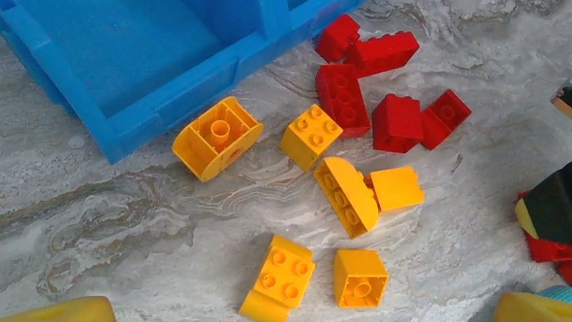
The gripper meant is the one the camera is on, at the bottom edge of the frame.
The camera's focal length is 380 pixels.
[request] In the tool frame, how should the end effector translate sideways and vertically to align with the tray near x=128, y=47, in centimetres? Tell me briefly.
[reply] Move 15 cm left and 3 cm up.
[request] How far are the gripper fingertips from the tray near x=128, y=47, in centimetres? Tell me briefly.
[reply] 30 cm in a straight line.
